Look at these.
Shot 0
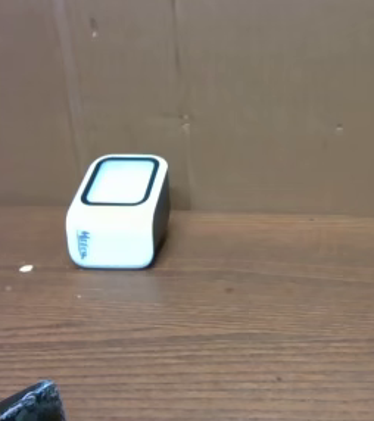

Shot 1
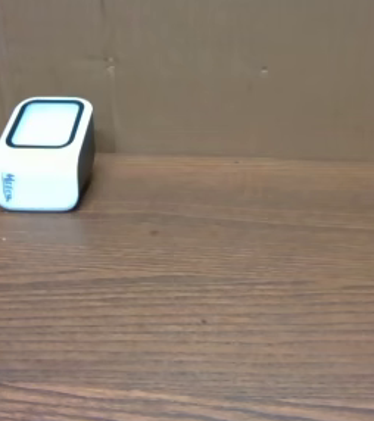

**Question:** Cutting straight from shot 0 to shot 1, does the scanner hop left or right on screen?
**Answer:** Left.

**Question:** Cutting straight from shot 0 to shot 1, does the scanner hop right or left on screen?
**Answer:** Left.

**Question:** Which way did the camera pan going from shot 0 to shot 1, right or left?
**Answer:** Right.

